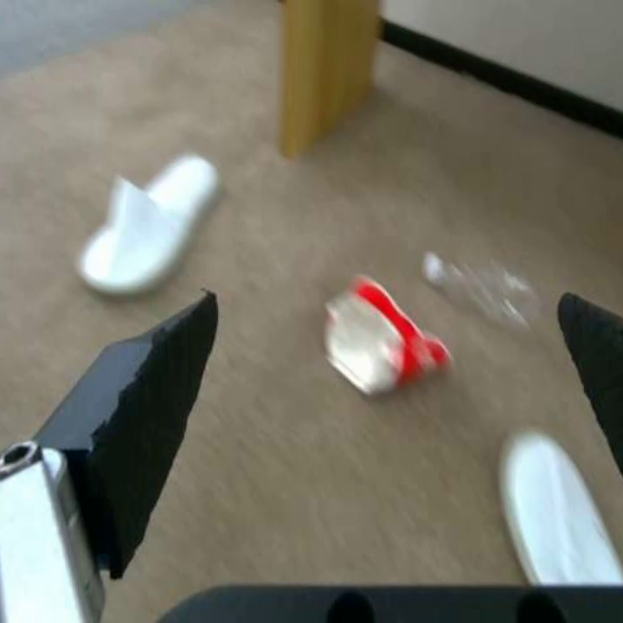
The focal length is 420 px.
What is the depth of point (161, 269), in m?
0.553
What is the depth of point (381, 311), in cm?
53.5
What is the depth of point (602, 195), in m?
0.891
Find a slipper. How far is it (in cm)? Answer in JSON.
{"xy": [564, 548], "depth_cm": 40.2}
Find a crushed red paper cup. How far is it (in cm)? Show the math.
Pixel: (376, 347)
Edge pixels: (347, 377), (405, 315)
Size in pixels = sqrt((405 - 347)^2 + (377 - 315)^2) = 85 px
Real size ≈ 10.3 cm
Depth = focal length * real size / size in pixels = 420 * 10.3 / 85 = 50.9 cm
